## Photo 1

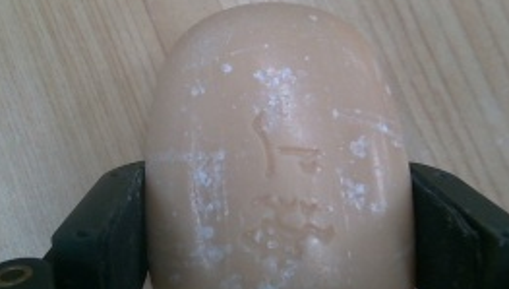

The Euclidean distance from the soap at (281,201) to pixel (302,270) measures 0.5 inches.
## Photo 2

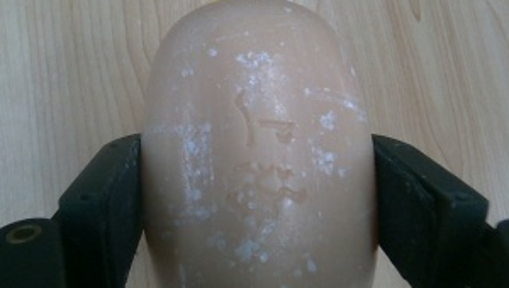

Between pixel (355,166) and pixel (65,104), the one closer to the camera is pixel (355,166).
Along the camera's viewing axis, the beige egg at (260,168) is 2.9 inches out.
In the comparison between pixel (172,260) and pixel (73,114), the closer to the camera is pixel (172,260).
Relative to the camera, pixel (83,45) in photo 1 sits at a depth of 4.7 inches.
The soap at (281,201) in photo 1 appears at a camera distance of 2.9 inches.
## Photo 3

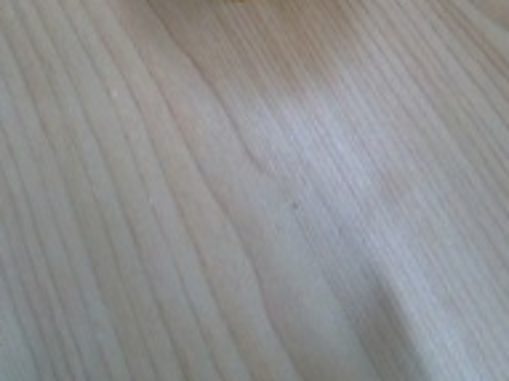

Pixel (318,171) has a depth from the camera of 6.8 inches.
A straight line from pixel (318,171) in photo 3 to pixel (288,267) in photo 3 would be 1.2 inches long.
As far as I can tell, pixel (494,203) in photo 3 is 6.7 inches from the camera.
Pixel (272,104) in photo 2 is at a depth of 3.1 inches.
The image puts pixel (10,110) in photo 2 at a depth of 7.5 inches.
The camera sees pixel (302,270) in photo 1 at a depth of 2.8 inches.
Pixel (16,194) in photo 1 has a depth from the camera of 4.3 inches.
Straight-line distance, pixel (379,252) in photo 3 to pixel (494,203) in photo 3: 1.4 inches.
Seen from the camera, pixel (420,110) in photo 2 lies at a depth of 8.6 inches.
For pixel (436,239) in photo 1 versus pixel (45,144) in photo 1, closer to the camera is pixel (436,239) in photo 1.
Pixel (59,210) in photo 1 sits 4.3 inches from the camera.
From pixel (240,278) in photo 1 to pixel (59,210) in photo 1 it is 2.5 inches.
